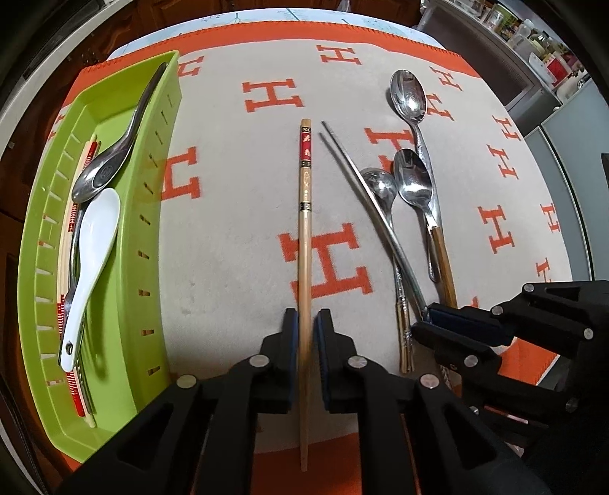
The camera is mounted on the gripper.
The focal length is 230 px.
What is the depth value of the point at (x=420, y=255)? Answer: 5.8in
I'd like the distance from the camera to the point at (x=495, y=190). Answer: 6.9in
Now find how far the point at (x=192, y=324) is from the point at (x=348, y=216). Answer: 4.6in
